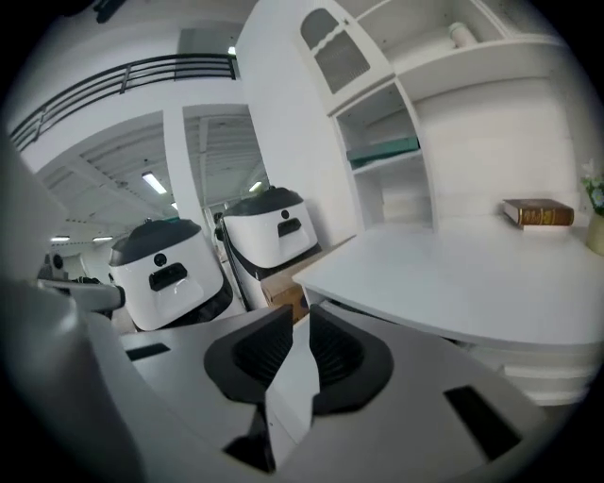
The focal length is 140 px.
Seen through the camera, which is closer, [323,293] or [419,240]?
[323,293]

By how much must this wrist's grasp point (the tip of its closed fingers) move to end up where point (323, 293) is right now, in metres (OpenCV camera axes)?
(0.050, 0.067, 0.191)

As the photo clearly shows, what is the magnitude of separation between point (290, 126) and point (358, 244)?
1.059 m

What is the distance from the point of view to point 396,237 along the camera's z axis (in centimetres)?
42.5

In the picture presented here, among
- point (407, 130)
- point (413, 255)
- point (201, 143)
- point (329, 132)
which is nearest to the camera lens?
point (413, 255)

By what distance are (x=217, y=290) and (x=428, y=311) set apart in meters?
0.770

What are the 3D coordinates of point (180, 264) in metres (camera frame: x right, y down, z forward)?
(-0.522, 0.111, 0.495)

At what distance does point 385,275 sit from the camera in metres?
0.269

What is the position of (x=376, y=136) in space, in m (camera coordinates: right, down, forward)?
(0.346, -0.489, 0.556)

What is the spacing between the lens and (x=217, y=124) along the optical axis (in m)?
1.666

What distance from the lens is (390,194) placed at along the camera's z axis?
63.4 cm

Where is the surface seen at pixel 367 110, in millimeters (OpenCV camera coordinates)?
(250, -499, 420)

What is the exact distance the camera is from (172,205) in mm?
3494

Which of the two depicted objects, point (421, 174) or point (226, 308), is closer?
point (421, 174)

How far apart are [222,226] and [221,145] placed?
2.531m

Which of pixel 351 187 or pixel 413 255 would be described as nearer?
pixel 413 255

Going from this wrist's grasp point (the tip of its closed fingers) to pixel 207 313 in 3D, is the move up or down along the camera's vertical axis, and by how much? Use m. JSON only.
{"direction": "down", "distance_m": 0.296}

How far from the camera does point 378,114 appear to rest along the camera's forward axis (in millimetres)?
454

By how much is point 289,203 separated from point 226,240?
1.504ft

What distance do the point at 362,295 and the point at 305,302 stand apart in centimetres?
34.1

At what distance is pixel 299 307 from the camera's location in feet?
1.708

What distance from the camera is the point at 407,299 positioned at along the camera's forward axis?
0.191 metres

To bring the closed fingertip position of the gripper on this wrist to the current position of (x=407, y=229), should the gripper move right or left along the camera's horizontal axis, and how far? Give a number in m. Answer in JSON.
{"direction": "right", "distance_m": 0.381}

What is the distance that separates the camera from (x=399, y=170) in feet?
1.811

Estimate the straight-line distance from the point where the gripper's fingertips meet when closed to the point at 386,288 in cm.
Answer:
20.8

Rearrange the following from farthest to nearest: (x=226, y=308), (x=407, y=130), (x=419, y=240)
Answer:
(x=226, y=308)
(x=407, y=130)
(x=419, y=240)

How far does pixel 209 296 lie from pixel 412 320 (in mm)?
741
